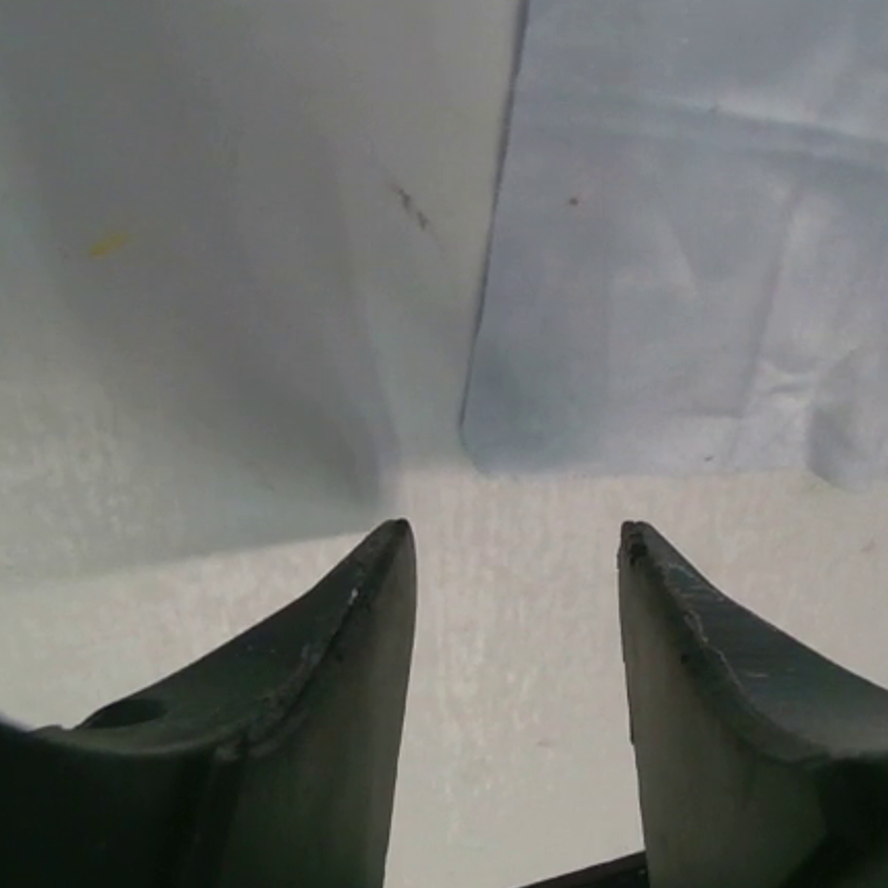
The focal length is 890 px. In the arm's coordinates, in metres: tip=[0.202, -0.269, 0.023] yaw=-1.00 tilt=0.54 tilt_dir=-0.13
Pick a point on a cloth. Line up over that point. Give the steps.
Cloth: pixel (762, 247)
Where the gripper would land: (485, 497)
Error right in the image ≈ 0.053 m
Error up in the image ≈ 0.041 m
Image right, in the arm's axes = (cos(yaw), sin(yaw)) = (cos(-1.00), sin(-1.00)) = (0.540, -0.841)
Image up, in the arm's axes = (-sin(yaw), cos(yaw)) = (0.841, 0.540)
Move = error right * image right + error up * image up = 0.053 * (0.540, -0.841) + 0.041 * (0.841, 0.540) = (0.063, -0.022) m
Target = tip + move = (0.202, -0.269) + (0.063, -0.022) = (0.265, -0.291) m
Distance to move = sqrt(0.063^2 + (-0.022)^2) = 0.067 m
Lined up before the move (within 0.02 m)? 0.067 >= 0.02, so no
